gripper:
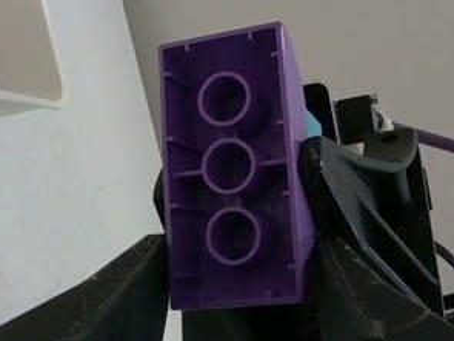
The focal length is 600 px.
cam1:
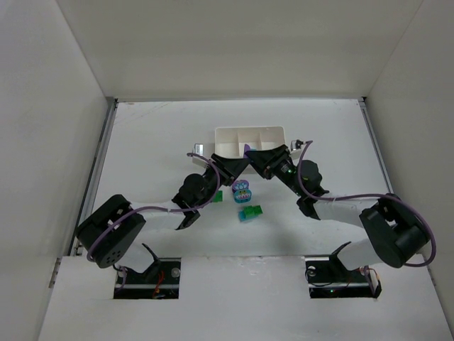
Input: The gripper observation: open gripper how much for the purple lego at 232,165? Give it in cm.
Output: Probably around 3.2 centimetres.
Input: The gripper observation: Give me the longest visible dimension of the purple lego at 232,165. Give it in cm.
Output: That's around 6.5 centimetres.
